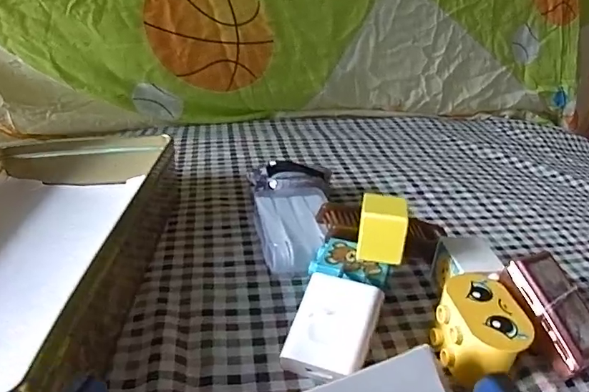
The distance between the lens and the yellow cube near (383,225) is 22cm.
The z-distance from the camera to the yellow face block near (482,329) is 19cm.
Lengthwise, the yellow cube near (383,225) comes in at around 4cm.
The actual distance between the yellow face block near (482,329) and the yellow cube near (383,225) is close to 7cm.
